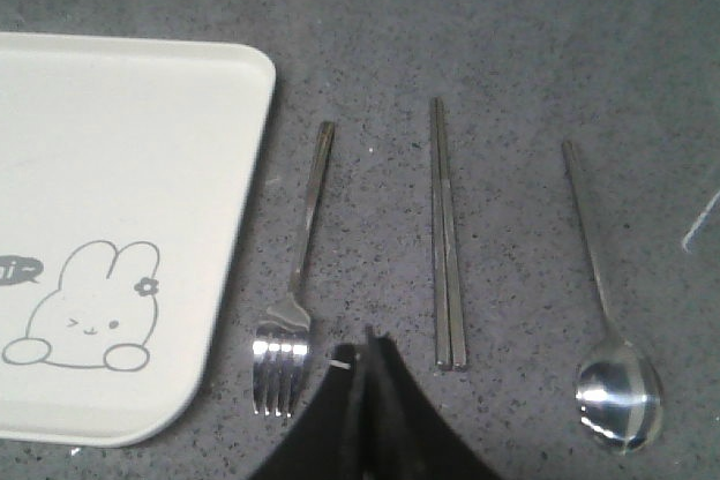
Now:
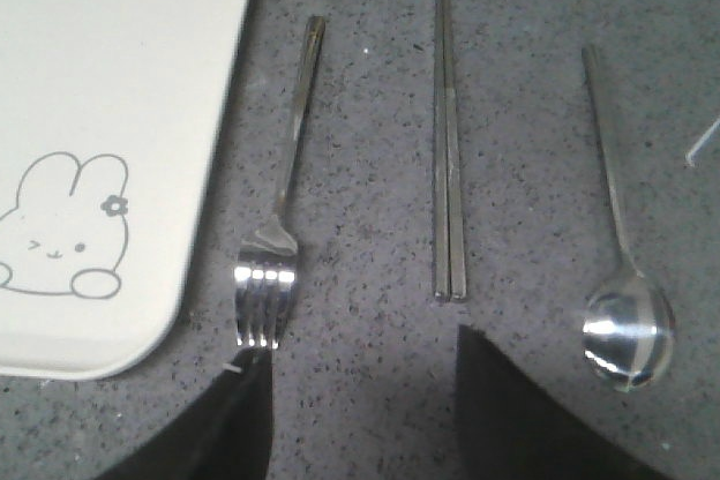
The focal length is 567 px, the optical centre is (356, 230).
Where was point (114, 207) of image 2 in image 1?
[146, 287]
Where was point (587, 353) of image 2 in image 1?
[583, 419]
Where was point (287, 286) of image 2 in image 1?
[301, 358]
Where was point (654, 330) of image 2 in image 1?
[644, 396]
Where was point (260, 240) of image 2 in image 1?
[276, 315]
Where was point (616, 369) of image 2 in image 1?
[612, 434]
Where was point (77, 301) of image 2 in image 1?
[109, 373]
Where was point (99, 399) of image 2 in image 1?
[124, 466]
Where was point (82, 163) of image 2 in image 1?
[119, 249]
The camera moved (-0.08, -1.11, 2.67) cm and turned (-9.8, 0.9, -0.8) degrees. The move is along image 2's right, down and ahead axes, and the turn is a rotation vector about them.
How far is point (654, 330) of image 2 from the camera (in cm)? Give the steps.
Match in image 1: (644, 396)
Lens distortion: small
Without the rotation = (644, 396) rotated by (9.8, -0.9, 0.8) degrees = (622, 298)
Disparity in x = 622 − 654 = -32 px
Pixels from centre = 622 − 356 = 266 px
Depth = (focal length × move right − pixels from centre × move ahead) / disparity = (567 × (-0.08) − 266 × 2.67) / (-32) = (-45.36 − 710.22) / (-32) = -755.58 / (-32) = 23.6 cm
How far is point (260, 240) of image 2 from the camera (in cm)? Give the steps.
Match in image 1: (276, 315)
Lens distortion: small
Without the rotation = (276, 315) rotated by (9.8, -0.9, 0.8) degrees = (267, 216)
Disparity in y = 216 − 240 = -24 px
Pixels from centre = 216 − 230 = -14 px
Depth = (focal length × move down − pixels from centre × move ahead) / disparity = (567 × (-1.11) − (-14) × 2.67) / (-24) = (-629.37 − (-37.38)) / (-24) = -591.99 / (-24) = 24.7 cm
